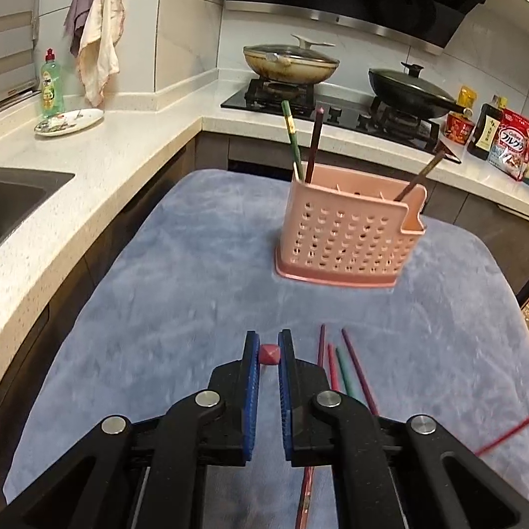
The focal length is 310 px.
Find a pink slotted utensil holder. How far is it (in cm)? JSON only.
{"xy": [346, 234], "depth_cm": 36.9}
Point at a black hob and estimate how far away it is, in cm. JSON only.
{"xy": [379, 121], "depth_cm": 91.1}
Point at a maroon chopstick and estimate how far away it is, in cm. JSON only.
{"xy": [360, 371], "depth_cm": 32.4}
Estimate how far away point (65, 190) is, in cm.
41.3
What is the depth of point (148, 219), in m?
0.480
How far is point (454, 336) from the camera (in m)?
0.378
